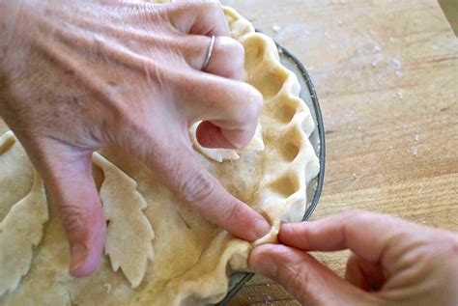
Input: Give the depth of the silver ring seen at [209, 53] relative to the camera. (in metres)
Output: Approximately 0.422 metres
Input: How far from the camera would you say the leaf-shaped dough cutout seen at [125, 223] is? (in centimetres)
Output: Approximately 43.6 centimetres
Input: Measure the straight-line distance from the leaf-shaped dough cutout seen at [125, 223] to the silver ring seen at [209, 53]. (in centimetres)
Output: Approximately 10.1 centimetres
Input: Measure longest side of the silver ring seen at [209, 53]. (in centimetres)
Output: Approximately 1.9 centimetres
